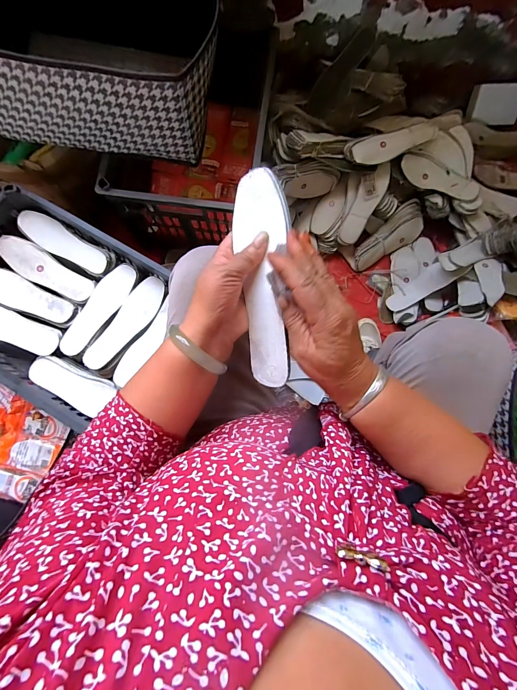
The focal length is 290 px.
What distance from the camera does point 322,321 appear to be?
245 millimetres

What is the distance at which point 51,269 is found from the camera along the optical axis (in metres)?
0.658

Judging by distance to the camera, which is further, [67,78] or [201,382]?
[67,78]

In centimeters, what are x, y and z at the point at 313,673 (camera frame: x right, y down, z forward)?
(2.5, 14.8, 13.3)

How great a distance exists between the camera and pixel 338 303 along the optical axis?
0.251 m

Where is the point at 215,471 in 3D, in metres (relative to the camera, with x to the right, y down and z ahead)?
(-0.034, 0.099, 0.232)

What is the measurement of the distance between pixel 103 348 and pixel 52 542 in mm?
472

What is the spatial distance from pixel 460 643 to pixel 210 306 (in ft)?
0.902

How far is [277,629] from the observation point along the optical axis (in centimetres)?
14.3

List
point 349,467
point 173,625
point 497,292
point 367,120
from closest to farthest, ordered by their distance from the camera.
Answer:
point 173,625
point 349,467
point 497,292
point 367,120

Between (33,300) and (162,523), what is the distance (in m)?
0.647

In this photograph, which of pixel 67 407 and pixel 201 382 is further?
pixel 67 407

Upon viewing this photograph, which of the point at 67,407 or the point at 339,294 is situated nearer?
the point at 339,294

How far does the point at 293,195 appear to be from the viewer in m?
0.792

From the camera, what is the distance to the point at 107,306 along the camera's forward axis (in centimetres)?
63.1

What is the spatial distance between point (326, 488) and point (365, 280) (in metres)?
0.766

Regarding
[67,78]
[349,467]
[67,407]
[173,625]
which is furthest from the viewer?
[67,407]

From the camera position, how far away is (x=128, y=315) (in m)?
0.621

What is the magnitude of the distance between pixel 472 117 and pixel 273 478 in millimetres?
1320

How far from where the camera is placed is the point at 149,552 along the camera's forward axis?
17.5 centimetres

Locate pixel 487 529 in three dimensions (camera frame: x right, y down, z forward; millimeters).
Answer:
(195, 157, 251)

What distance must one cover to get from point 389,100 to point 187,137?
0.594 m

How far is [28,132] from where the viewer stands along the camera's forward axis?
589 mm
